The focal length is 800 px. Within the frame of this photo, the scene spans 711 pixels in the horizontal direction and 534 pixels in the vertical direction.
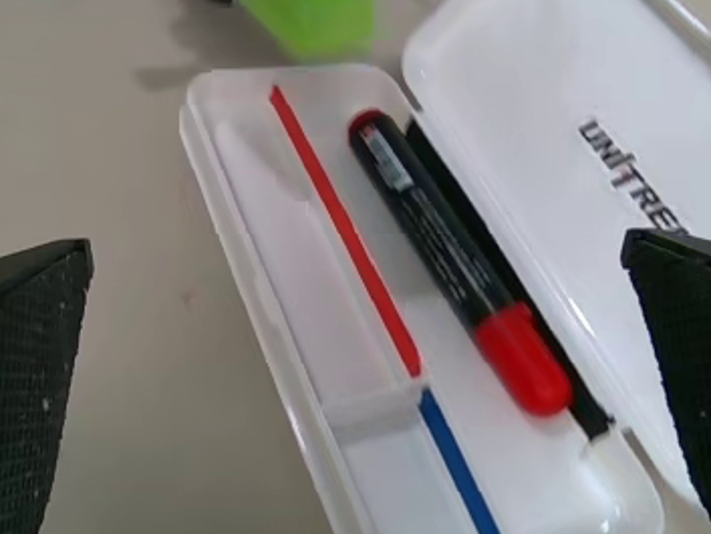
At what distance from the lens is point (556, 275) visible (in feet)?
0.883

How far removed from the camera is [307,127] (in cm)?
29.6

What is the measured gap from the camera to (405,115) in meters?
0.305

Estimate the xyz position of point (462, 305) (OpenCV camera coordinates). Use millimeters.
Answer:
(34, 12, 259)

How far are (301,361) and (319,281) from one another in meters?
0.032

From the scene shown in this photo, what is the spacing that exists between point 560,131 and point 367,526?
0.480 ft

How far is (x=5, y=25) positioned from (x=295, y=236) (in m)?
0.147

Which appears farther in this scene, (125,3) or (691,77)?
(125,3)

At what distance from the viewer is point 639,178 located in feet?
0.834

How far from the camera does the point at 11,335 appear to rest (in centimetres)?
7.4

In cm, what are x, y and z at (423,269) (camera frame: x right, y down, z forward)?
(2.3, 0.0, 27.6)

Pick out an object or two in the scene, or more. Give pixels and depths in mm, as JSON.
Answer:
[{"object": "red marker", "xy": [454, 269], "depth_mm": 261}]

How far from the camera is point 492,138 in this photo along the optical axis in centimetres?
29.0

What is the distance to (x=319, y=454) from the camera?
221mm

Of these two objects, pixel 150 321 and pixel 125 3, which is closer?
pixel 150 321

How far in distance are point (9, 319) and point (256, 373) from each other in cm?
17.1

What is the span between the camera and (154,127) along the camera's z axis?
28.6 cm
